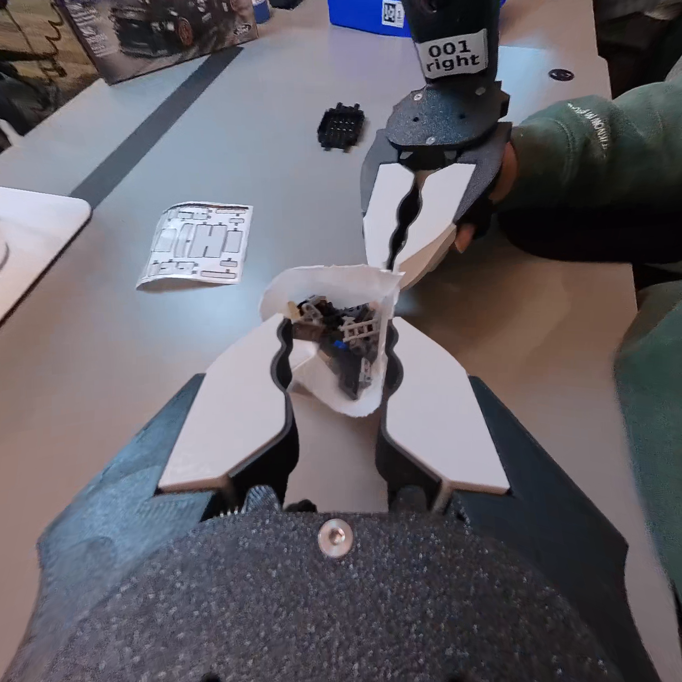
Measured in 3D, the distance from the small black lego assembly at (341,127) to pixel (546,156) is 26.0cm.
From the lens, the grey table at (258,111) is about 40.7cm away.
The segment joining pixel (505,179) and the white paper bag at (332,280) has a length of 17.0cm.
